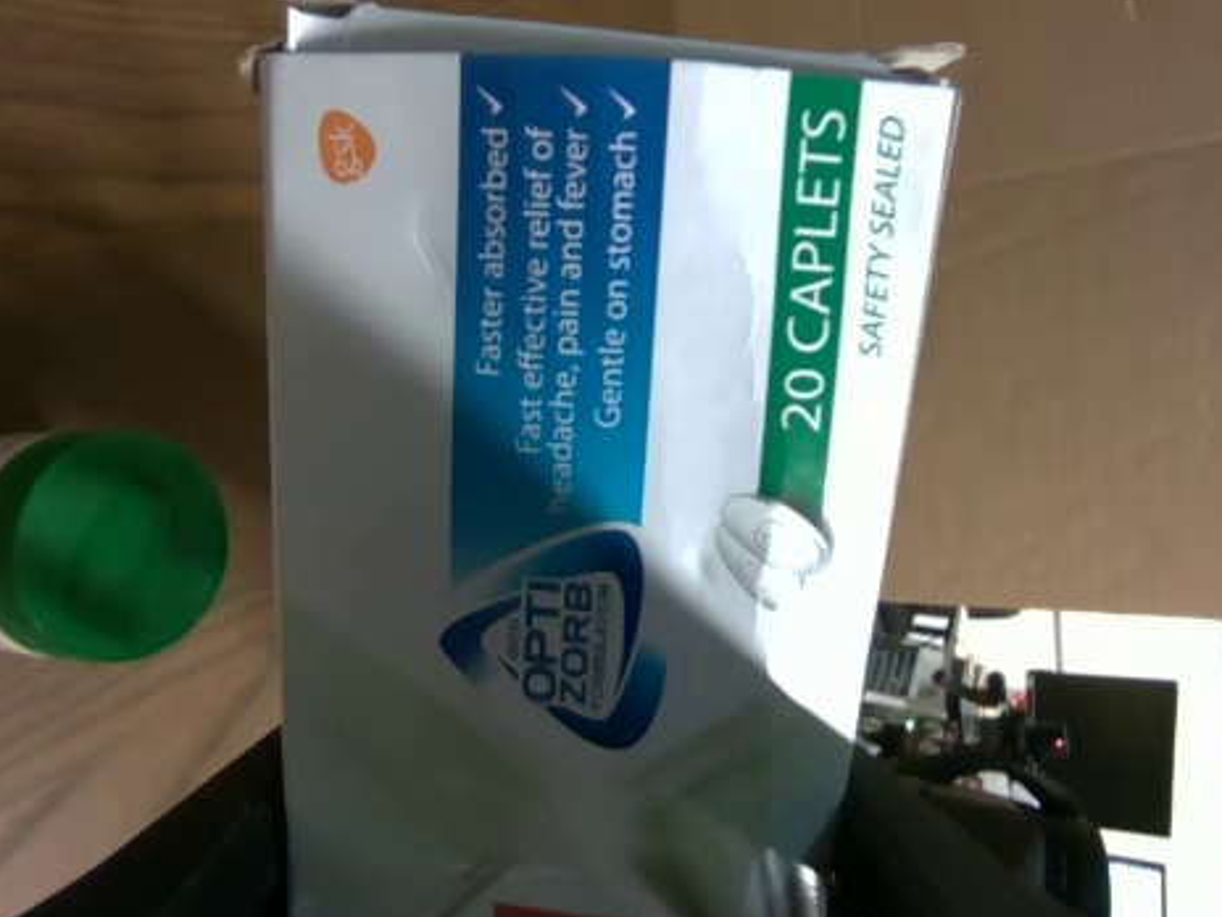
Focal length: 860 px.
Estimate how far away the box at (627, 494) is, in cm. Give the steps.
Real size: about 5.1 cm
Edges: (273, 454), (888, 525)
Apparent size = sqrt((888 - 273)^2 + (525 - 454)^2) = 619 px
Distance = focal length * real size / apparent size = 860 * 5.1 / 619 = 7.1 cm
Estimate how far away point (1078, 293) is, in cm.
71.9
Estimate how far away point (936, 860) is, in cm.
6.2
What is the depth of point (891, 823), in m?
0.068
